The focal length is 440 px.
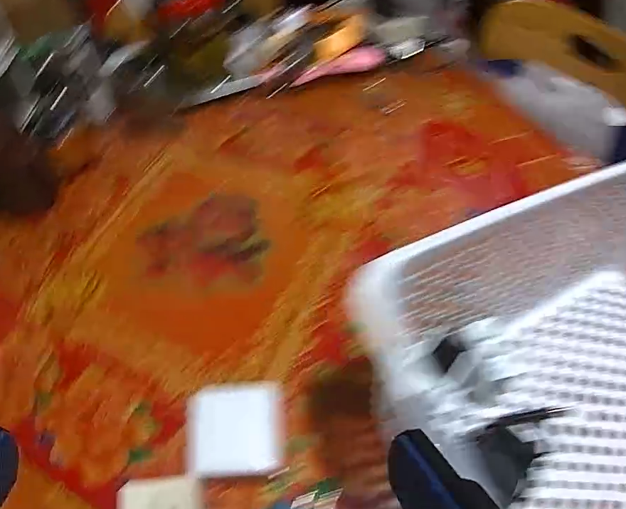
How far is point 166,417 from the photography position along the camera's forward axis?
0.287 m

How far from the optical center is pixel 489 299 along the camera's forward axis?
0.924 ft

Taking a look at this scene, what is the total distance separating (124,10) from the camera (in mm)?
830

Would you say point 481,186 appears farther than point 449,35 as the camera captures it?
No

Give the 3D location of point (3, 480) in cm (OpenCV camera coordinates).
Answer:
(-7.5, 5.6, 7.8)

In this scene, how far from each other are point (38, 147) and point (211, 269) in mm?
266

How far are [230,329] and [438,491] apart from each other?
0.888 ft

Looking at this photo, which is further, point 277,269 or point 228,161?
point 228,161

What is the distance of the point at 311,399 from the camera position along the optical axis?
0.971 ft

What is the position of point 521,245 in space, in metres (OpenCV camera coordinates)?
(0.135, -0.009, 0.257)

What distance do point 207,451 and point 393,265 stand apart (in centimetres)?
15.4

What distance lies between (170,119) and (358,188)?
0.934 ft

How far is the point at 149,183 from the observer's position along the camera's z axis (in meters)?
0.468

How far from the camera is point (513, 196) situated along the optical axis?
428 millimetres

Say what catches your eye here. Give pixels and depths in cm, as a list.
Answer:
- white square block (237, 429): 24.8 cm

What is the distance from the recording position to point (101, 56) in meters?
0.514

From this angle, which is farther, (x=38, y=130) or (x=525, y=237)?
(x=38, y=130)

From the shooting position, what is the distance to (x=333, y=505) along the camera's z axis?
0.246 metres
